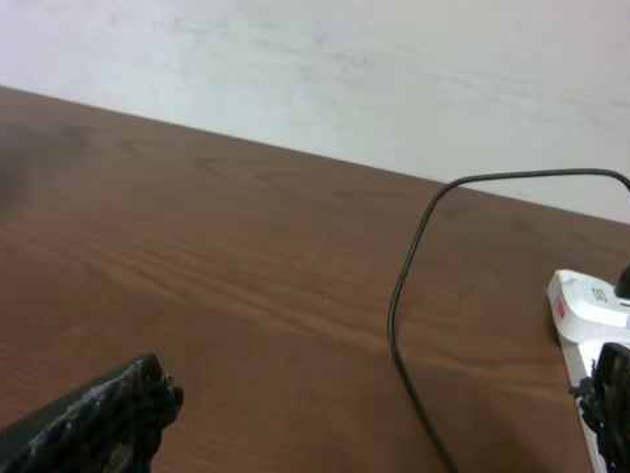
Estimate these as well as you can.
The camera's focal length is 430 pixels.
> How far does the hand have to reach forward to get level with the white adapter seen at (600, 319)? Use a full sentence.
Along the tool axis, the white adapter seen at (600, 319) sits beyond the tool tip by 0.192 m.
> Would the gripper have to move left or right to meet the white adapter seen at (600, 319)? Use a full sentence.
The white adapter seen at (600, 319) lies to the gripper's right.
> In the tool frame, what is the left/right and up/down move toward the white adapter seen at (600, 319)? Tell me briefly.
Shift 0.172 m right and 0.119 m down.
